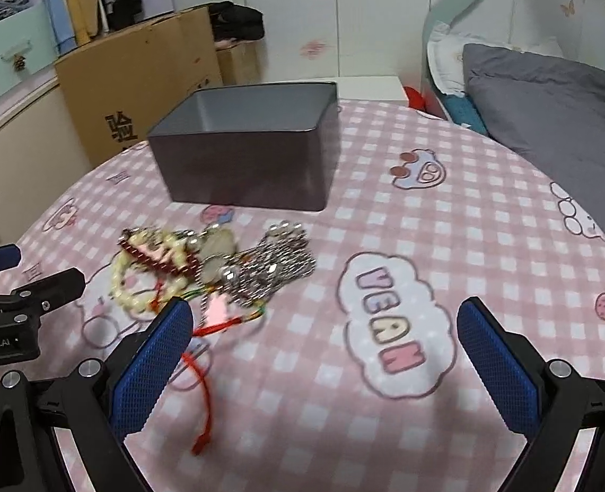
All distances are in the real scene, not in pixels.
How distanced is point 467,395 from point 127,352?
14.8 centimetres

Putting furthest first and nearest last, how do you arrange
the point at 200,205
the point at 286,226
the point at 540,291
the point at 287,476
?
the point at 200,205 > the point at 286,226 > the point at 540,291 > the point at 287,476

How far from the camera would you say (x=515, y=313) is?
0.16 m

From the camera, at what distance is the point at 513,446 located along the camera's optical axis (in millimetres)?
111

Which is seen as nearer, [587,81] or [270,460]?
[270,460]

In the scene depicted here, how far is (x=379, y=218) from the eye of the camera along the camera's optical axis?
0.755ft

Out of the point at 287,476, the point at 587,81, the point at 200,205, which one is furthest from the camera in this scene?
the point at 587,81

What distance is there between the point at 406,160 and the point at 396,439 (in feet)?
0.75

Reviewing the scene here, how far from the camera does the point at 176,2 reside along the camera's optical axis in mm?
1083

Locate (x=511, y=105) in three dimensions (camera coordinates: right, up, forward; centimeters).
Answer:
(60.1, 39.1, 74.2)

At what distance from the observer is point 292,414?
0.14 meters

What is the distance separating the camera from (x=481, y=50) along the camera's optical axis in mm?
893

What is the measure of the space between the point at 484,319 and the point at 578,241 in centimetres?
18.1

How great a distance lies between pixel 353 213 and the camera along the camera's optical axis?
0.775 feet

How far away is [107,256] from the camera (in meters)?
0.23

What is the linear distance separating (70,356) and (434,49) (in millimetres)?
1399

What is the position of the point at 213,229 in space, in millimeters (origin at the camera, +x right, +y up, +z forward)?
(-66, 11, 237)

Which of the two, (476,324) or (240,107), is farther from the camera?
(240,107)

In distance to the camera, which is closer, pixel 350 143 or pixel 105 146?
pixel 350 143

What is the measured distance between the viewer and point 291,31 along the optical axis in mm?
1174

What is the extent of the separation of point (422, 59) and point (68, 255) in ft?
4.71

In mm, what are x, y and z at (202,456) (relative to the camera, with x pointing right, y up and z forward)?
(-50, -104, 132)

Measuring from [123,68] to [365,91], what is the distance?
86.6 cm
